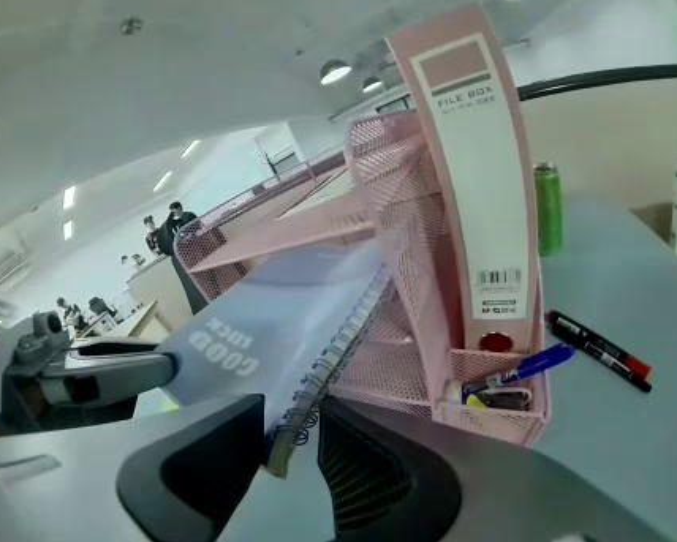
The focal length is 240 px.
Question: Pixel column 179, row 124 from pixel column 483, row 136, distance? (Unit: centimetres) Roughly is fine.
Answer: 353 cm.

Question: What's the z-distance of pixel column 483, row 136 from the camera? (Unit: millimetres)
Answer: 120 mm.

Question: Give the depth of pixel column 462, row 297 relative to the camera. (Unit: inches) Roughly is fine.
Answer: 7 in.

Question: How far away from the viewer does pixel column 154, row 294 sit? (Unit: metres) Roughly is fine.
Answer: 1.55 m.

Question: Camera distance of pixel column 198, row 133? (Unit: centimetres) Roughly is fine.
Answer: 262 cm.

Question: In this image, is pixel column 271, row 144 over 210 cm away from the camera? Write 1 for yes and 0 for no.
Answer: 1

